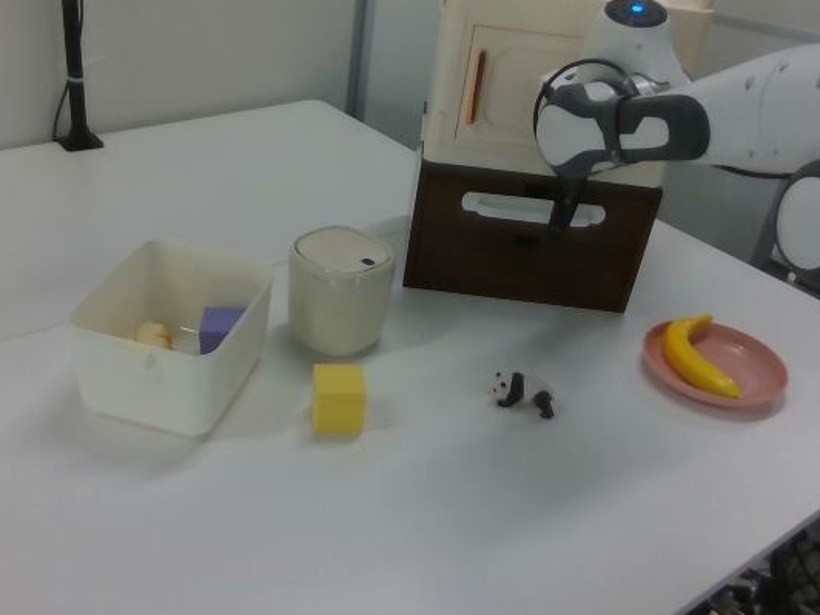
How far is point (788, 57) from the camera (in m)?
0.79
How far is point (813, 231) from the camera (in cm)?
67.1
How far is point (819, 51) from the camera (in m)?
0.76
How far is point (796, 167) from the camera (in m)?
0.80
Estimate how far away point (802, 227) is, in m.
0.68
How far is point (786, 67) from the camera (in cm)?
78.1
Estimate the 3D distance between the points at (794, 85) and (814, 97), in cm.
2.6
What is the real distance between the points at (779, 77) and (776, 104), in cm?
2.3
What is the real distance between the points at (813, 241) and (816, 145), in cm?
12.3
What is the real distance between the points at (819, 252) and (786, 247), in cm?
3.4
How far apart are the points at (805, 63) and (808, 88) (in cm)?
2.9
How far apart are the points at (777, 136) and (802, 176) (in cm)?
9.9
